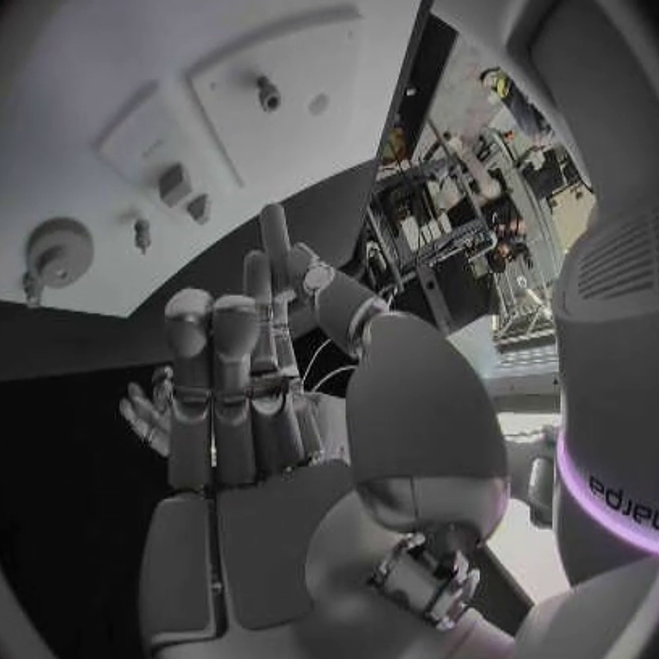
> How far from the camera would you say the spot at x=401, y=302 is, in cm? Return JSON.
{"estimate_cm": 114.4}
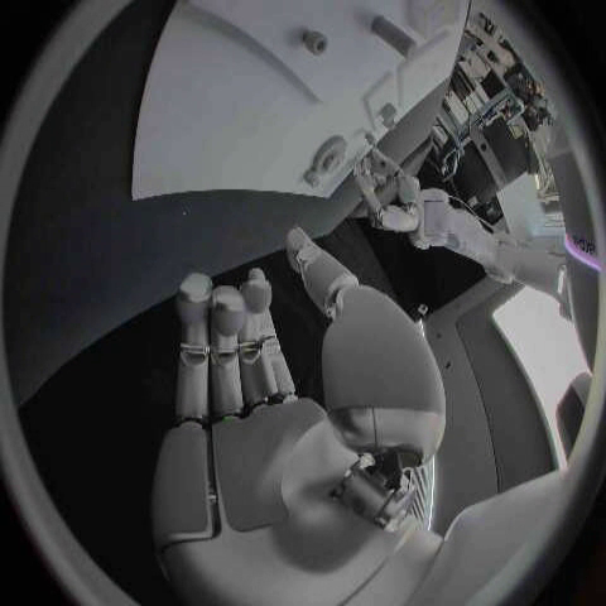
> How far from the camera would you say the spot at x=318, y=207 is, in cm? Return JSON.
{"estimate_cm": 44.4}
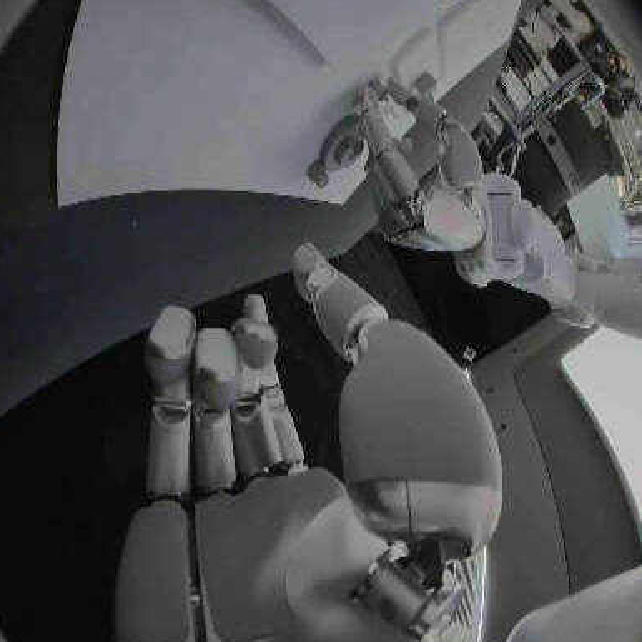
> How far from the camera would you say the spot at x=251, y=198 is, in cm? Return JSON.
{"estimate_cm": 23.1}
